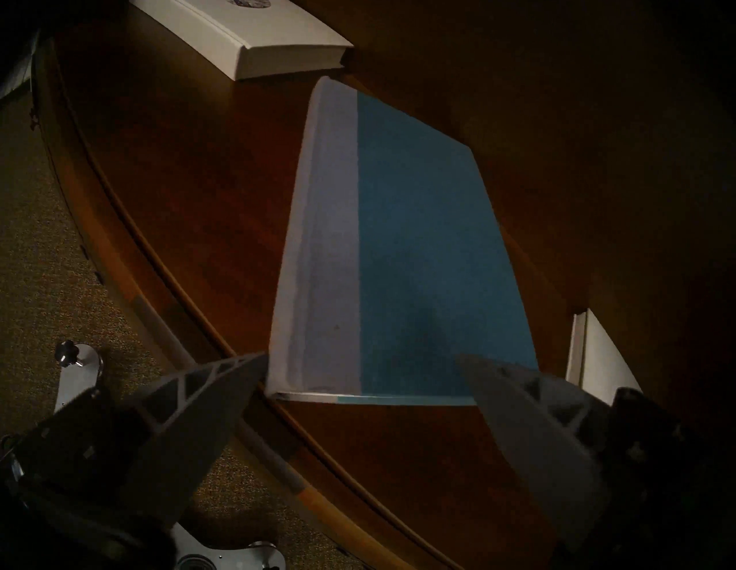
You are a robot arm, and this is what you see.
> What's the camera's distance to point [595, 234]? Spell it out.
Twenty-five centimetres.
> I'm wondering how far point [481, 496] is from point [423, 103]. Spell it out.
Thirty-five centimetres.
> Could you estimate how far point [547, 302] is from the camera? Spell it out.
Twenty-seven centimetres.
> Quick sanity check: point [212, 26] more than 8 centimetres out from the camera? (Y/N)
Y.
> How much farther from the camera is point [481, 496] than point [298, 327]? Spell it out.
Four centimetres.
